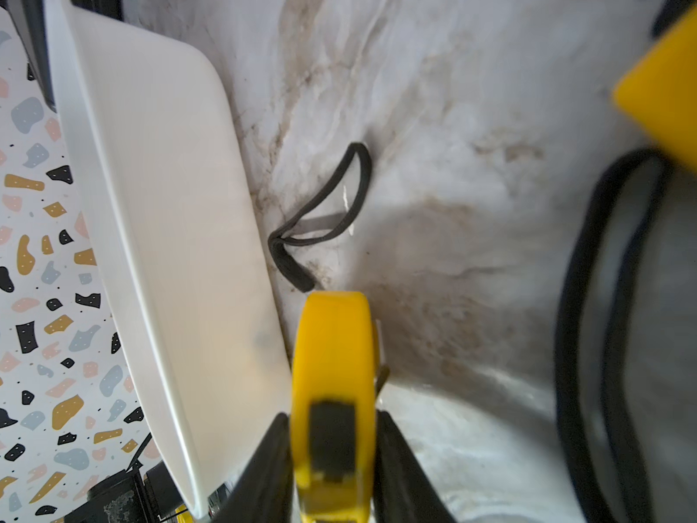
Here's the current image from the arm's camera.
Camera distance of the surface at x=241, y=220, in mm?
Approximately 144 millimeters.

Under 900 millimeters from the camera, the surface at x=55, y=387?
Yep.

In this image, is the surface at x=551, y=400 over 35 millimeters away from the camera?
Yep.

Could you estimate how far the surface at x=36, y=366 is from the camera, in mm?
Approximately 522 millimeters.

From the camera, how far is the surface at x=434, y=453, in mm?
Approximately 113 millimeters.

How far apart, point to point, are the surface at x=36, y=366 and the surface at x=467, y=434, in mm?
Approximately 764 millimeters.

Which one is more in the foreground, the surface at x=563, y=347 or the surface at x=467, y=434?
The surface at x=563, y=347.

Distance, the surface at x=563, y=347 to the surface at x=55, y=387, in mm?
Approximately 807 millimeters.

